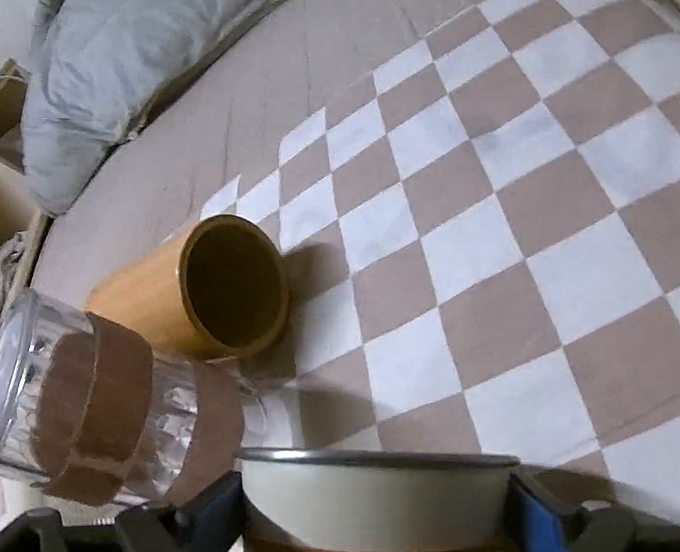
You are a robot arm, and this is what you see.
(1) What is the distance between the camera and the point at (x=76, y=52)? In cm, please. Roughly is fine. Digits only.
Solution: 83
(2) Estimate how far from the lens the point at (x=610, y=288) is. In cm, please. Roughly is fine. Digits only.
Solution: 16
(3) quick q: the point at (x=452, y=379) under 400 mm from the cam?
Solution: yes
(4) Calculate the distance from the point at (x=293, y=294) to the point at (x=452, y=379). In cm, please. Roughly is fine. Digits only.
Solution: 11
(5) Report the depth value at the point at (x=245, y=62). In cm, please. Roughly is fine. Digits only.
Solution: 73
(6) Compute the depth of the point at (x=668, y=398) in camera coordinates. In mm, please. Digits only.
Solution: 132
